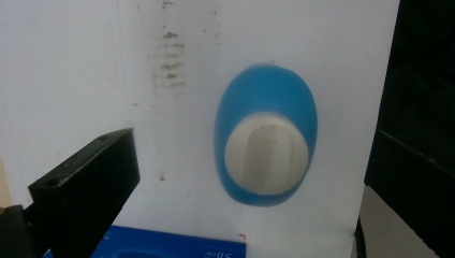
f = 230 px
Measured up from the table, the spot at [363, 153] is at 0 inches.
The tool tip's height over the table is 7 inches.
